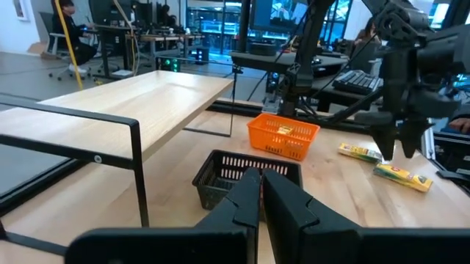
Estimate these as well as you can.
<question>Relative position in the image: is the orange bin at [288, 144] right or left of the yellow crayon packet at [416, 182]?</question>
<answer>Left.</answer>
<question>Is the gripper opening of 3in wide enough to fit around the orange bin at [288, 144]?</question>
<answer>Nope.</answer>
